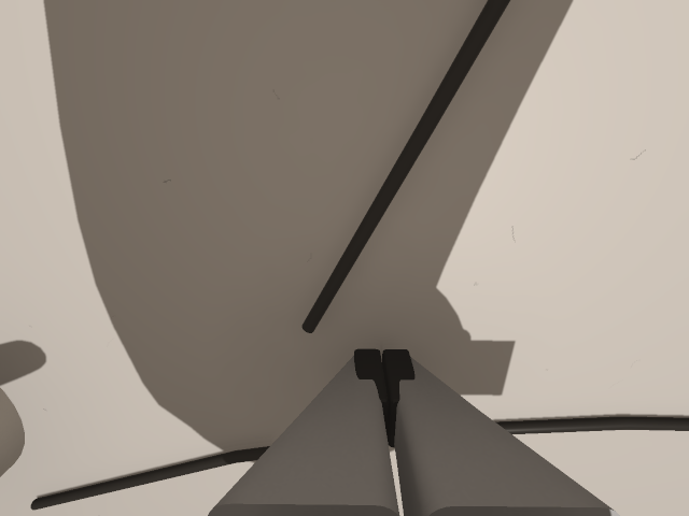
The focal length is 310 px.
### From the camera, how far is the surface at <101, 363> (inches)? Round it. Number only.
4

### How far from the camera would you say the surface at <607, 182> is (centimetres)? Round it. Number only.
7

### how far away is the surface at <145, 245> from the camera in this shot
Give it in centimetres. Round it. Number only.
8

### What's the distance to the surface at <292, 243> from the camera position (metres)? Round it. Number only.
0.08

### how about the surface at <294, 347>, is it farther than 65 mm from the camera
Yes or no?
yes

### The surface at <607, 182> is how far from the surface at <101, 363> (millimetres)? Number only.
151

